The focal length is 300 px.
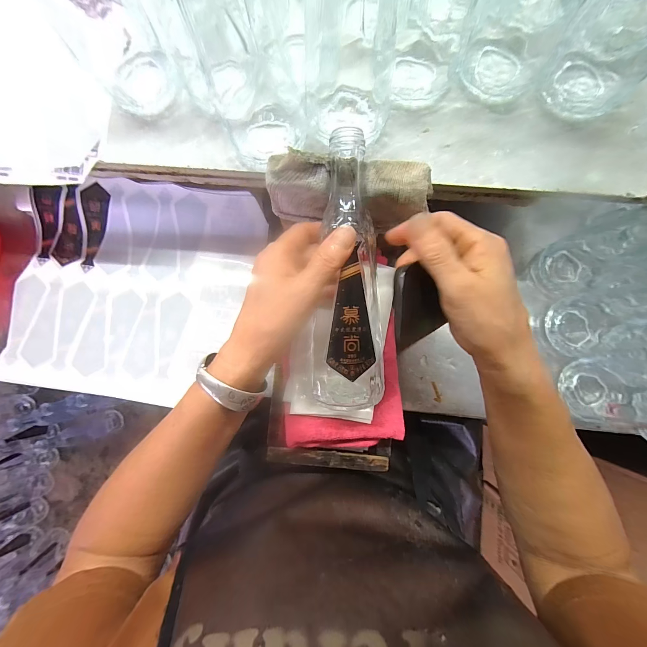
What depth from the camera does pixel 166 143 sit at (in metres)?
0.272

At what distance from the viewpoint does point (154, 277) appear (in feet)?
1.225

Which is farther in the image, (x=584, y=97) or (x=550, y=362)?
(x=550, y=362)

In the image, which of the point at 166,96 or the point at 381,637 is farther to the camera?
the point at 166,96

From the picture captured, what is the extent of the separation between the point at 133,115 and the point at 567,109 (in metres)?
0.371

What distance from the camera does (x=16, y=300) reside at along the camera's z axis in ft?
1.239

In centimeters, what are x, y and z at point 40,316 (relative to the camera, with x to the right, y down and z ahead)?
(-35.0, -0.9, 37.3)

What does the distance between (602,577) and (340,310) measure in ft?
0.922

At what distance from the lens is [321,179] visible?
229mm

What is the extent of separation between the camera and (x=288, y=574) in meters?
0.199

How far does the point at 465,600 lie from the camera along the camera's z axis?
0.188 m

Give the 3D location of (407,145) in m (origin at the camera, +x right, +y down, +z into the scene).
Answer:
(0.071, -0.151, 0.256)

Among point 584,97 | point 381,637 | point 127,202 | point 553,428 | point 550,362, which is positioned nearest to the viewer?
point 381,637

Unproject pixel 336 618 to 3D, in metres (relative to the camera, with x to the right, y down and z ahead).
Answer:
(0.008, 0.173, 0.177)

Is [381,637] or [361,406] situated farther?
[361,406]

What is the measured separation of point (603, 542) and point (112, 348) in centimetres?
49.7

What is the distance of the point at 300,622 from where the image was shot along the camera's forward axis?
173 millimetres

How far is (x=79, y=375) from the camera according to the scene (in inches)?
14.13

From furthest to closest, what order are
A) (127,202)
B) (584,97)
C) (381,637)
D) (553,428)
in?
(127,202) → (584,97) → (553,428) → (381,637)

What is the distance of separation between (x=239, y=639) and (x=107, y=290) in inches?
14.70

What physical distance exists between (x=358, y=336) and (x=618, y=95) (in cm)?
27.9

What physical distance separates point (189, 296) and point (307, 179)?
0.220m

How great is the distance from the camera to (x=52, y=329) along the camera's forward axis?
14.54 inches
